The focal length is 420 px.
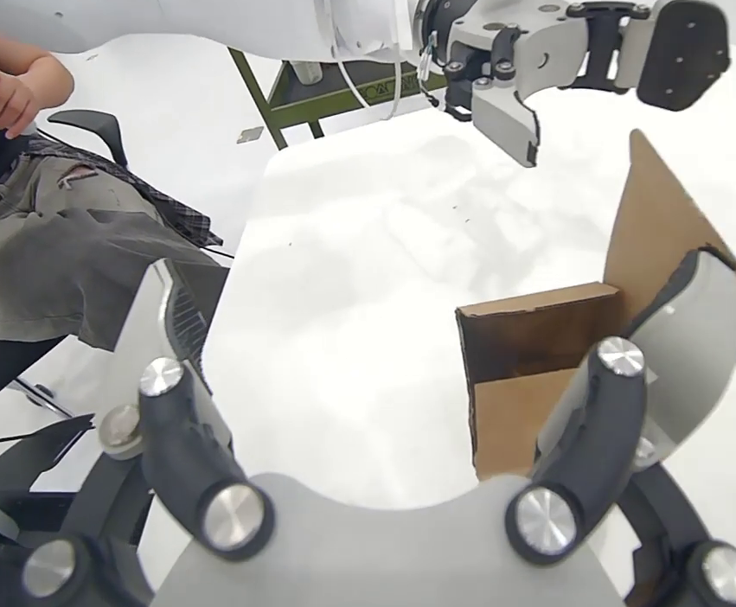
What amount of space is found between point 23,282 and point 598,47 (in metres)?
0.72

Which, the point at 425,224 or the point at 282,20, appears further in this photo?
the point at 425,224

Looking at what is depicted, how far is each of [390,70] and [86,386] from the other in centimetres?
116.9

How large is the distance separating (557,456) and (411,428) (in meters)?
0.23

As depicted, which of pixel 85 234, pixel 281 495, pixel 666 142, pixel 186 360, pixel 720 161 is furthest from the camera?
pixel 85 234

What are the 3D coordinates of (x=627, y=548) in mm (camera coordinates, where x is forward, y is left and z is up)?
(213, -131, -126)

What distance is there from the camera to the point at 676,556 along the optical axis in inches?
2.85

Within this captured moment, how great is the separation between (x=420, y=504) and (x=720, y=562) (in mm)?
211

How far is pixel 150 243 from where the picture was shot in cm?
59.3

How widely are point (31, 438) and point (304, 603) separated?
88.6 cm

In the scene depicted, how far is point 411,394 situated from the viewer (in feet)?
0.99

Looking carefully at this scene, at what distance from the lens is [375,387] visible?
31.5 cm

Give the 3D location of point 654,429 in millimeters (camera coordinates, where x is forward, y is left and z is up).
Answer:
(79, -55, -25)

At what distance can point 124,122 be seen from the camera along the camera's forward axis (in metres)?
2.42

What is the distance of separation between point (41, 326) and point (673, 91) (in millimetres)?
814

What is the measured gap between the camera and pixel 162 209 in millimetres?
821

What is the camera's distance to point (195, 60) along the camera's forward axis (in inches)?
109.49

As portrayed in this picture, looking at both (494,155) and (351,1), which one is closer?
(351,1)

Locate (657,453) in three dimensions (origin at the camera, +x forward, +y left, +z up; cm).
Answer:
(8.0, -5.6, -3.0)

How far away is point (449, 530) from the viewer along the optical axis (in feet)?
0.21

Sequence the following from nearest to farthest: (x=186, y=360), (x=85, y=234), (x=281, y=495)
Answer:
1. (x=281, y=495)
2. (x=186, y=360)
3. (x=85, y=234)

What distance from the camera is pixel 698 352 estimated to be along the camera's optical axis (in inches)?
2.91

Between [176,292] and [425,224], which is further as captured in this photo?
[425,224]
